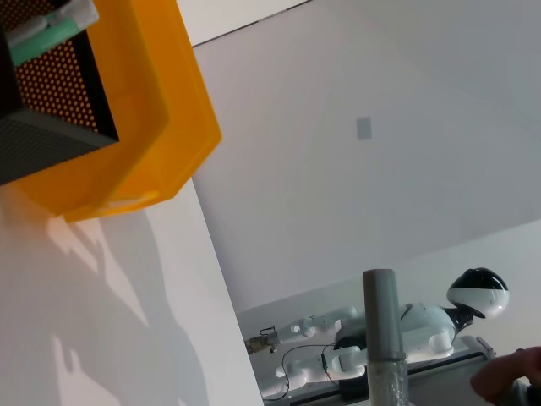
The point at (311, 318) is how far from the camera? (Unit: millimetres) 2338 millimetres
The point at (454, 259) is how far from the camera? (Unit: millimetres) 2425 millimetres
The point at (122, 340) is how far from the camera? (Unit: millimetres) 412 millimetres
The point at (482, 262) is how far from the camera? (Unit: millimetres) 2407 millimetres
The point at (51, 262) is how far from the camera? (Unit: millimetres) 353 millimetres
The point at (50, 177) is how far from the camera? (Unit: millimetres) 322 millimetres
